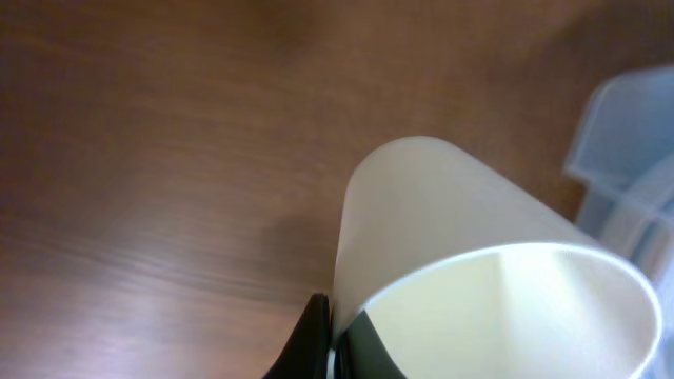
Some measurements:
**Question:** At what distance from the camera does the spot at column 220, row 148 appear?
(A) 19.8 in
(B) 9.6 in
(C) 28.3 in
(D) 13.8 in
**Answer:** B

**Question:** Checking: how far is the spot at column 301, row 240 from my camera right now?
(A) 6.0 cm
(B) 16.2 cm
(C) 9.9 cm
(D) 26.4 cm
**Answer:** D

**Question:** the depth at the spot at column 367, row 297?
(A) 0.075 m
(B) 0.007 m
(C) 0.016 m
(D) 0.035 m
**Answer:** A

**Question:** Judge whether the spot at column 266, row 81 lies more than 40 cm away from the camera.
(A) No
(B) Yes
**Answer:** A

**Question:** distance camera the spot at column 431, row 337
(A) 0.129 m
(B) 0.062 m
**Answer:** A

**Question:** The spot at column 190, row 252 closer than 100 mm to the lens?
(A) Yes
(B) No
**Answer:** B

